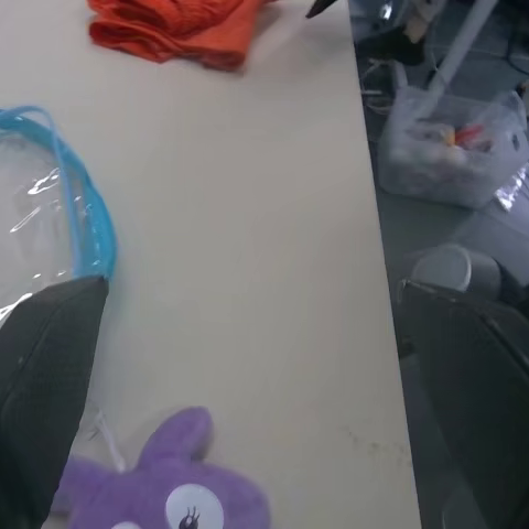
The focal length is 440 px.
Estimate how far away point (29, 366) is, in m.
0.063
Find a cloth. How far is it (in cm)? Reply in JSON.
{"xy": [209, 32], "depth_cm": 45.5}
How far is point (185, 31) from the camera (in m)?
0.454
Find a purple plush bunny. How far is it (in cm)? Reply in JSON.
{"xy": [173, 490], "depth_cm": 19.4}
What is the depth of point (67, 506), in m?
0.192
